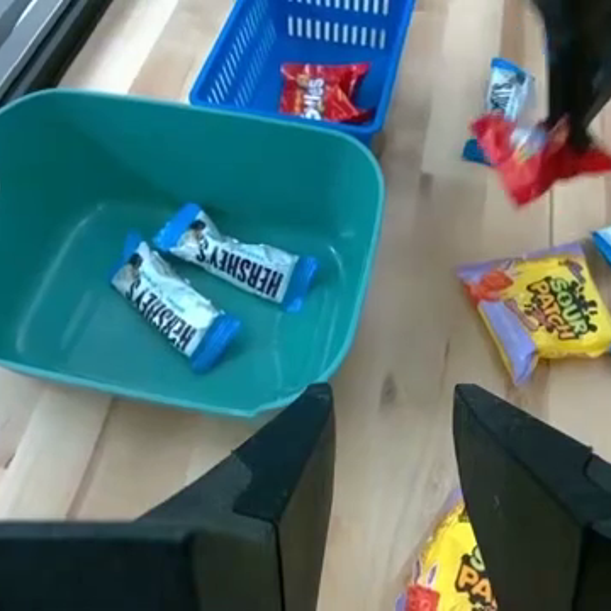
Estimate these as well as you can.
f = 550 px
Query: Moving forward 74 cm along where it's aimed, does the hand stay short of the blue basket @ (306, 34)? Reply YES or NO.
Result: NO.
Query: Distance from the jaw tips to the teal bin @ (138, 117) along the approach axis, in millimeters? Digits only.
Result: 206
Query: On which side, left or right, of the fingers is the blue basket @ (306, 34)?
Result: left
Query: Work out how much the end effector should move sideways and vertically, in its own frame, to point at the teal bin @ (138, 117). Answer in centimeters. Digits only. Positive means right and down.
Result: [-12, -5]
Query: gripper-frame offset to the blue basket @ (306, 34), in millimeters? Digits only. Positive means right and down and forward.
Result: [-41, -110, 362]
